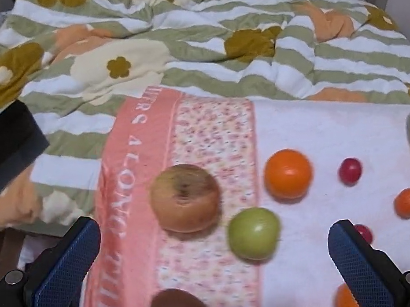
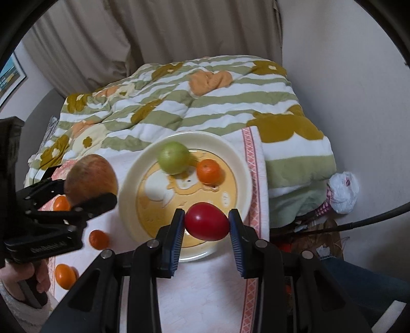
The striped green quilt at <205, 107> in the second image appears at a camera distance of 63.3 cm.
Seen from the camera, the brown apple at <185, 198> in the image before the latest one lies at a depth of 24.7 cm.
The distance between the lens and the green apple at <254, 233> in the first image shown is 24.4 cm.
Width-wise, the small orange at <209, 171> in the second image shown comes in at 3.5 cm.
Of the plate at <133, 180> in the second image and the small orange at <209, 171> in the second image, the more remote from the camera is the plate.
